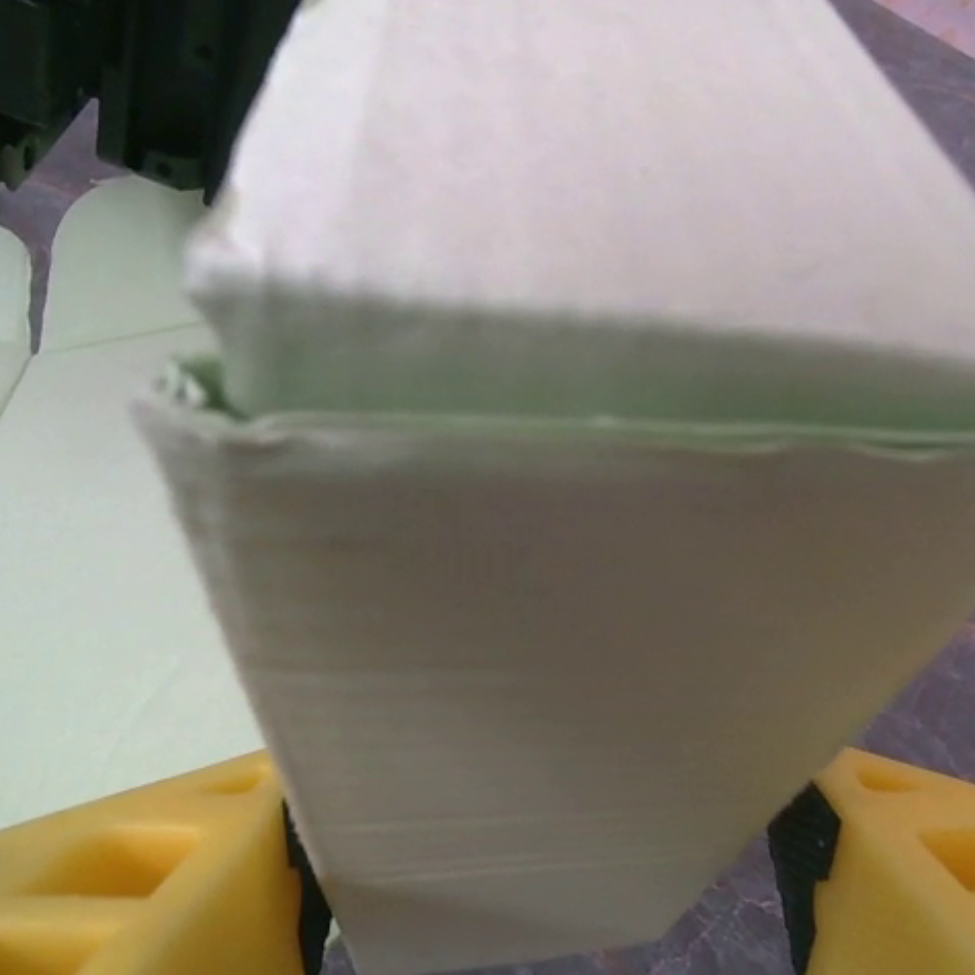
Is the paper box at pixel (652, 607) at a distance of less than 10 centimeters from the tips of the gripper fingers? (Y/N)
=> Y.
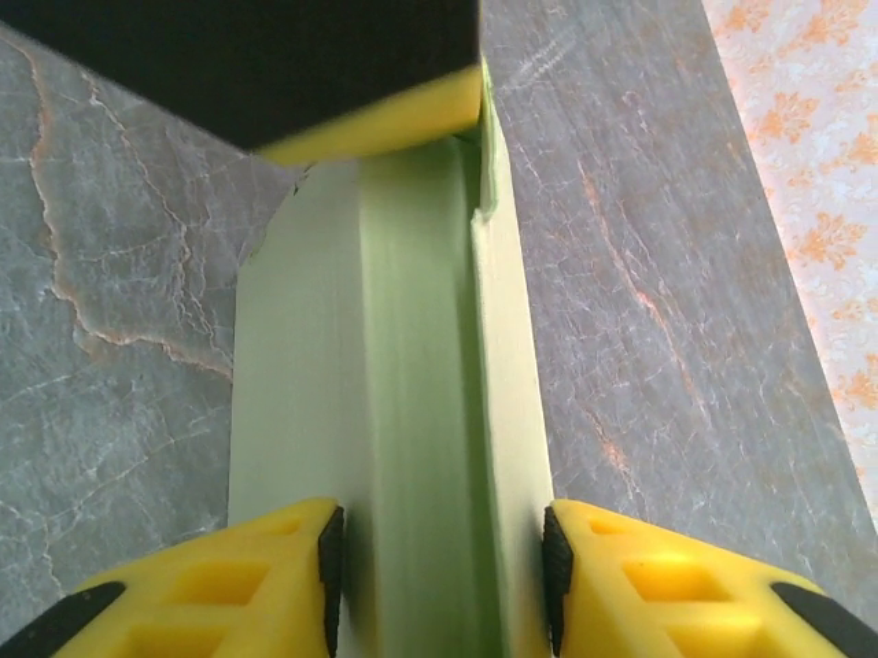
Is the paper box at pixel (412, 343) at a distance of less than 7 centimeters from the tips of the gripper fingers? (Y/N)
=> Y.
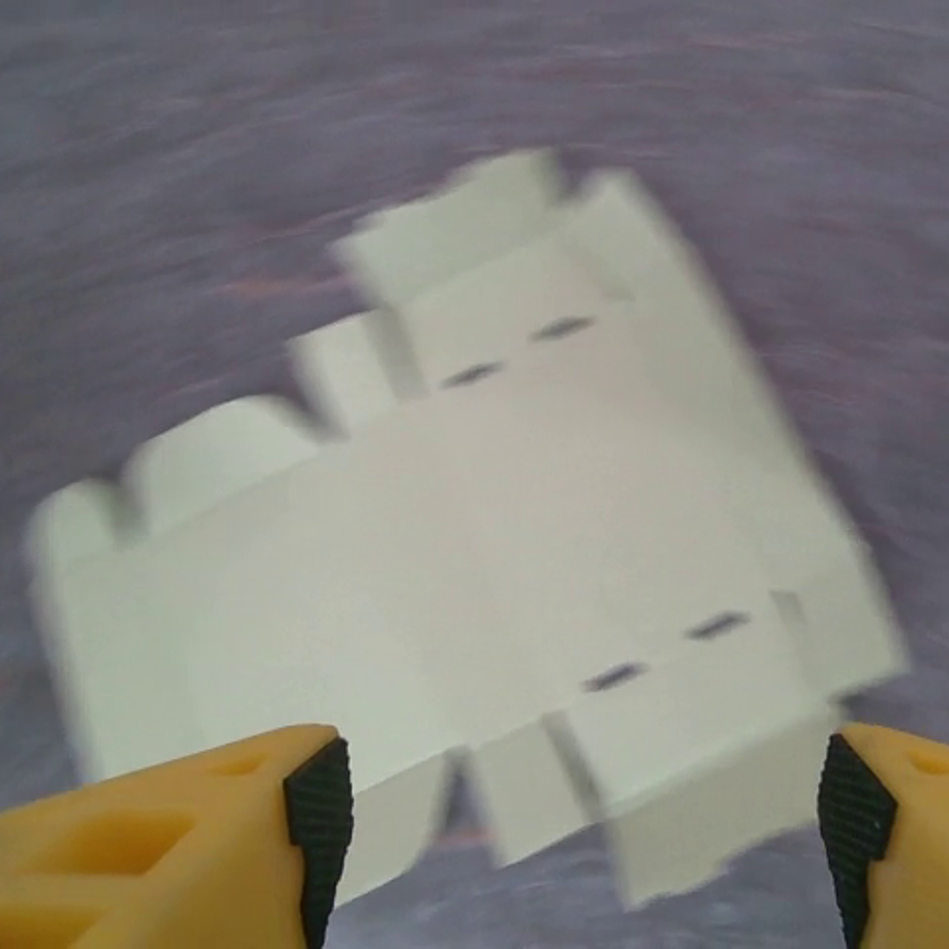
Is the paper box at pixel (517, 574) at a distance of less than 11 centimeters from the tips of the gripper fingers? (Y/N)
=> N.
